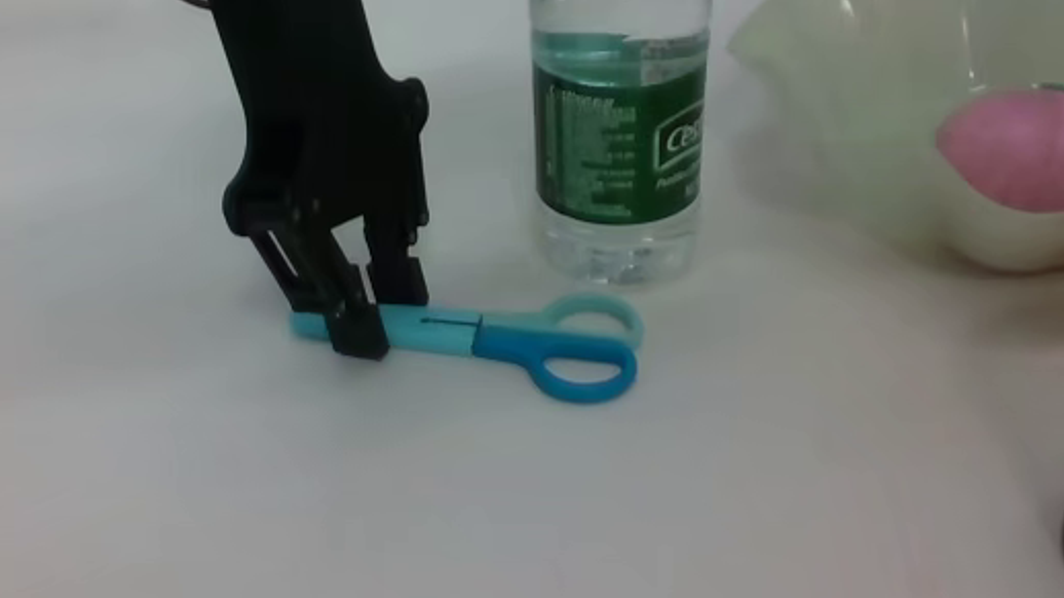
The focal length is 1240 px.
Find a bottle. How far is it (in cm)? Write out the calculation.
Location: (619, 38)
Edge pixels: (528, 18), (709, 18)
Span in pixels = 709 − 528 = 181 px
True span ≈ 5.9 cm
Distance = focal length × true span ÷ span in pixels = 1240 × 5.9 ÷ 181 = 40.4 cm
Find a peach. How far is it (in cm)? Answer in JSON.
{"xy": [1009, 146], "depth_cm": 41.5}
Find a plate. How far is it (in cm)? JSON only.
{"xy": [902, 81], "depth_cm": 54.4}
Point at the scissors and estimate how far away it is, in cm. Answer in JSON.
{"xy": [522, 346], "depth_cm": 41.8}
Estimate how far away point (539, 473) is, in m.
0.370
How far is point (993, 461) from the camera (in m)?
0.362
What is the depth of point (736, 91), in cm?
57.7
